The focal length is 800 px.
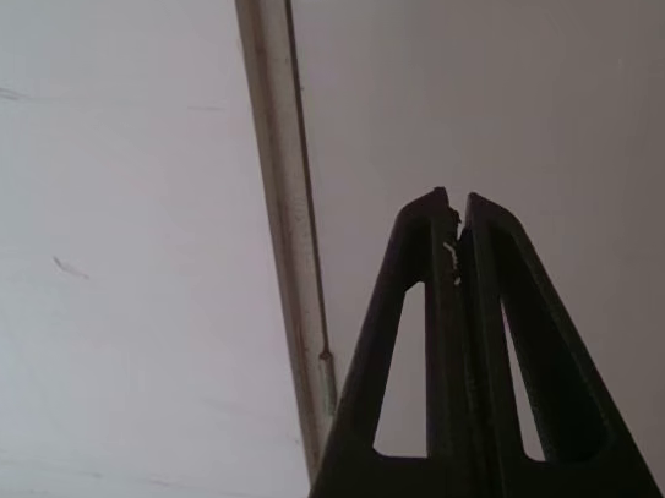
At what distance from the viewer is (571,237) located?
71.0cm

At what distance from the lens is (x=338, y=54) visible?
0.642 metres

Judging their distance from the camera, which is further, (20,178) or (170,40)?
(20,178)

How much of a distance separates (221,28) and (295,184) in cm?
17.3

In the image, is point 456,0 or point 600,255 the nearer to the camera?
point 456,0

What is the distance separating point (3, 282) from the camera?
33.75 inches

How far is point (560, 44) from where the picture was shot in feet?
1.948

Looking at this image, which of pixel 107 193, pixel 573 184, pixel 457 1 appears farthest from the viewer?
pixel 107 193

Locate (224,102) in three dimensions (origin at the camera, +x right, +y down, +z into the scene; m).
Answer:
(-0.085, -0.119, 0.656)

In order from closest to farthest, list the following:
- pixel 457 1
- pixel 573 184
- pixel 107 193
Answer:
pixel 457 1, pixel 573 184, pixel 107 193

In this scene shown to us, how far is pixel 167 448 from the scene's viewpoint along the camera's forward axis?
3.323 feet

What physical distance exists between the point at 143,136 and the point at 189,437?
0.438 m

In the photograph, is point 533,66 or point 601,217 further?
point 601,217

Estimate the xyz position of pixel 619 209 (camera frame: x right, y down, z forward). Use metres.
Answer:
(0.251, -0.034, 0.679)

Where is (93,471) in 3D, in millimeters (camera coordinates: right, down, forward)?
(-315, 298, 1085)

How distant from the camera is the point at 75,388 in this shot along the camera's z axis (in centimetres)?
96.3

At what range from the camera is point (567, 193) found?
26.74 inches

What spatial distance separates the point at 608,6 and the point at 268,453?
0.655m

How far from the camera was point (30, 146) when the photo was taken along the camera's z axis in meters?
0.726

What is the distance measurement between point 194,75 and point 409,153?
19.0 cm

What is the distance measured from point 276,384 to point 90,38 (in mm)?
421

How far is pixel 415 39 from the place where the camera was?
2.030ft

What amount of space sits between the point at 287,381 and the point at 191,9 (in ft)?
1.398
